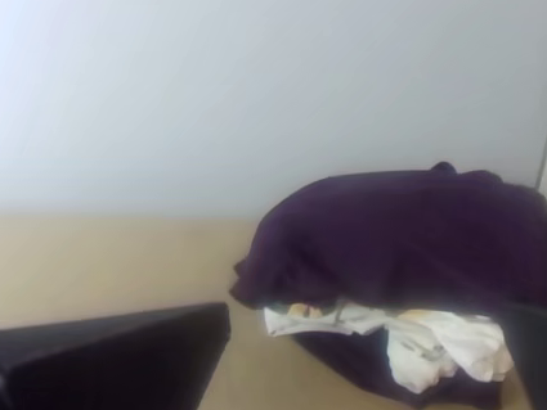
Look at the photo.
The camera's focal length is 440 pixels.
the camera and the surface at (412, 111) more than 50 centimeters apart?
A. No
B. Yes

B.

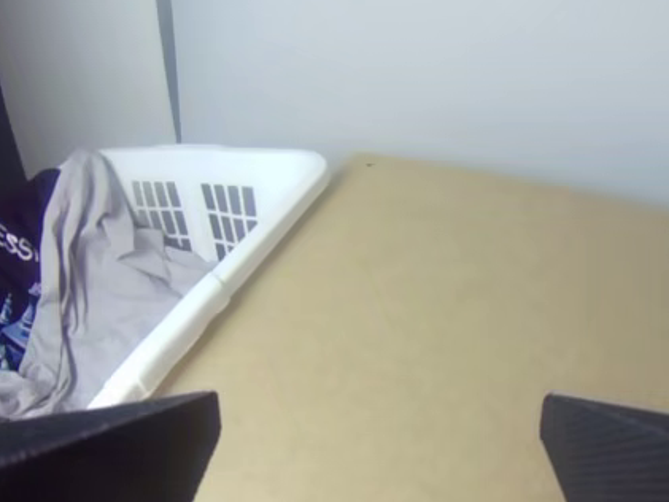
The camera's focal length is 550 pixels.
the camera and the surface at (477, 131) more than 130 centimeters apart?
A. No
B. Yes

A.

